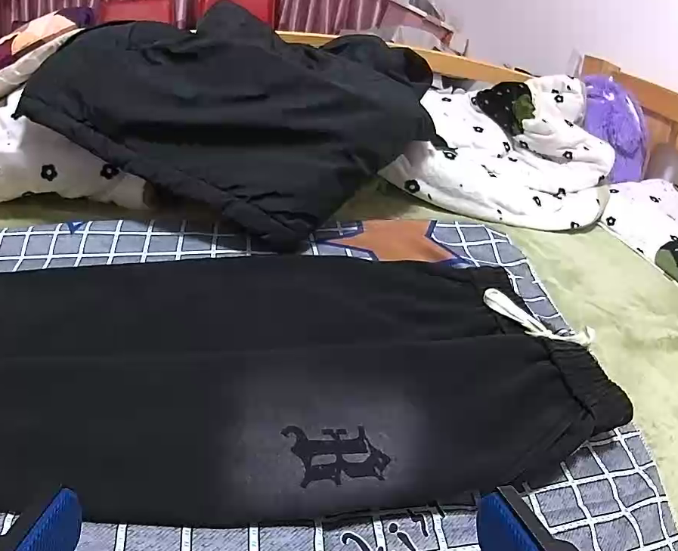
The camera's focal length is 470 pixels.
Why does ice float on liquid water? Ice floats because it is less dense than liquid water.
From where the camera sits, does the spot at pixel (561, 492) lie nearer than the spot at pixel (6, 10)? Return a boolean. True
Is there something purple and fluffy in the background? Yes, there is a fluffy purple item at the back right of the bed.
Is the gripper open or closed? The gripper is open, with its two blue fingers far apart.
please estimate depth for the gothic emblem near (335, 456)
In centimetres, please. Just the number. 28.8
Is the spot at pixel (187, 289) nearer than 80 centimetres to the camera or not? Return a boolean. True
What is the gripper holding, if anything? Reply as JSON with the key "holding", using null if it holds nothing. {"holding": null}
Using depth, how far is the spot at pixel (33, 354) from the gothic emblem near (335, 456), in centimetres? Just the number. 27.7
